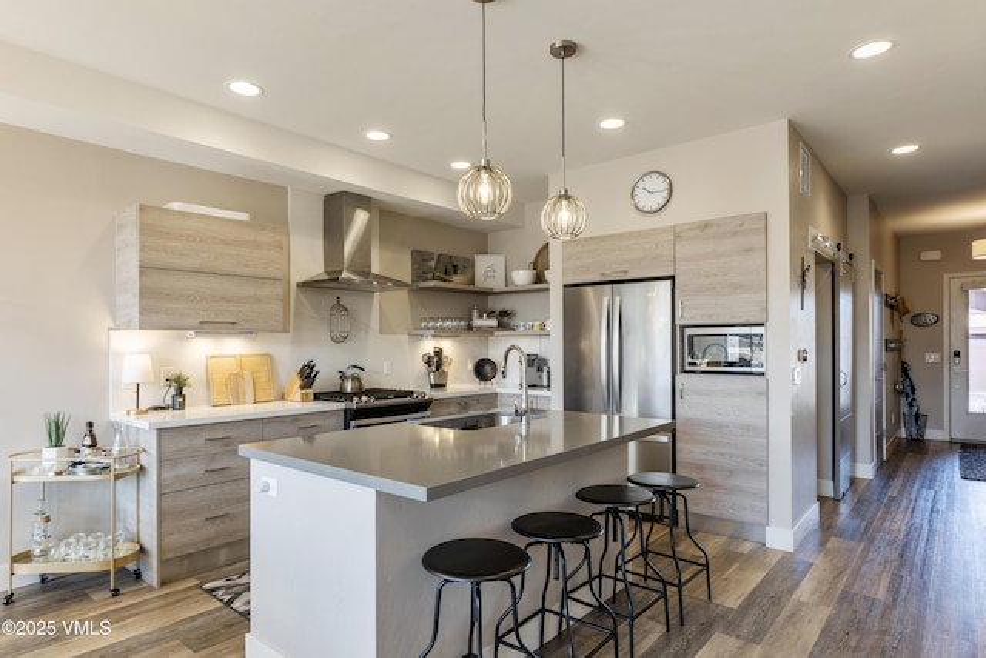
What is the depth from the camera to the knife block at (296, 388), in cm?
434.8
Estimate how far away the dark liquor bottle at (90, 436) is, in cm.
337.1
